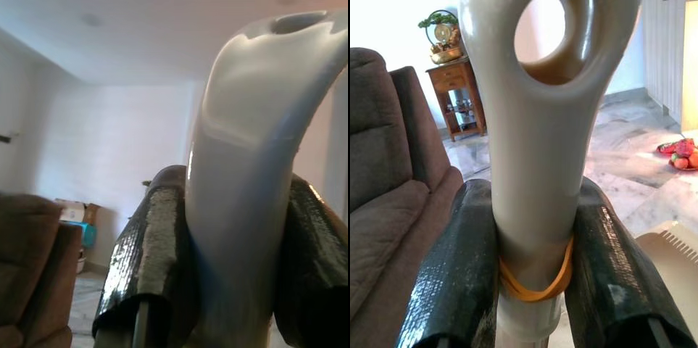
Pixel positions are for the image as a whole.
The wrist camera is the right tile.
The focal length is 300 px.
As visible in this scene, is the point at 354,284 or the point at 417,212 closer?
the point at 354,284

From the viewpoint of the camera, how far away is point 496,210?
0.068 metres

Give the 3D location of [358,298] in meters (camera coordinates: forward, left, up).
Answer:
(0.535, 0.310, -0.234)

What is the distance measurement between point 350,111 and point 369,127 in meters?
0.065

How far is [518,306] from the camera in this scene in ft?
0.265

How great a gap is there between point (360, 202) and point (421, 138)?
26.1cm

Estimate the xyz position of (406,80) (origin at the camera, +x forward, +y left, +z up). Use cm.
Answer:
(91.7, 37.4, 29.8)

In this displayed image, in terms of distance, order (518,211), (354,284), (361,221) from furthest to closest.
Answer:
(361,221), (354,284), (518,211)

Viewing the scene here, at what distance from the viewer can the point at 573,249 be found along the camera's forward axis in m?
0.069

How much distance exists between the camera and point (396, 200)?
0.794 metres

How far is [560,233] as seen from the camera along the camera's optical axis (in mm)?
68

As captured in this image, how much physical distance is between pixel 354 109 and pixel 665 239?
0.816 meters

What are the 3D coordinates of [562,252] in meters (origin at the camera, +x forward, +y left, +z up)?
(0.071, -0.009, -0.019)

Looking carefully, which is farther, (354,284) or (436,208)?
(436,208)

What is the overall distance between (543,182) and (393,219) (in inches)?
30.31

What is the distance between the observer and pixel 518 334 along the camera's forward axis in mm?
91

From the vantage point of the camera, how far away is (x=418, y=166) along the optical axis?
909 millimetres

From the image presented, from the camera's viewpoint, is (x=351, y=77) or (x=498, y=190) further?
(x=351, y=77)

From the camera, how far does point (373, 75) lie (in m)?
0.807

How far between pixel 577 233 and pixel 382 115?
2.857 ft

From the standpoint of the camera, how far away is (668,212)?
132.8 cm

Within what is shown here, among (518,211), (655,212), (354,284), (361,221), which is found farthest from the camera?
(655,212)

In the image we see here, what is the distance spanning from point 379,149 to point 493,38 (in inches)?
32.80
